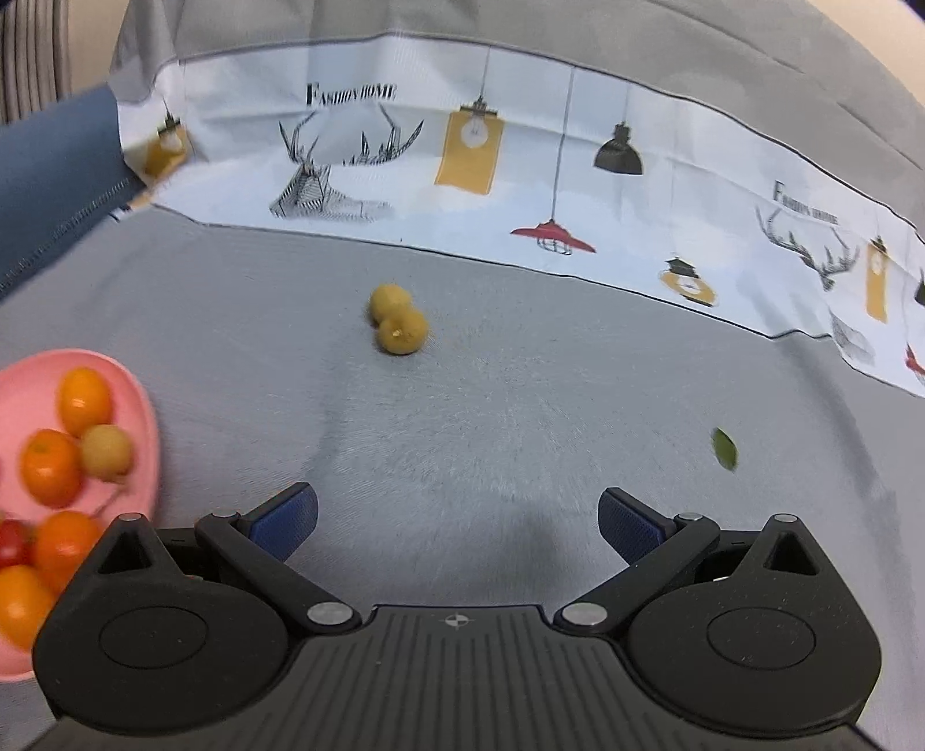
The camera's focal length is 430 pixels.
- width across the yellow-green fruit at (x=403, y=332): 0.03 metres
- estimated depth of the yellow-green fruit at (x=403, y=332): 0.25 metres
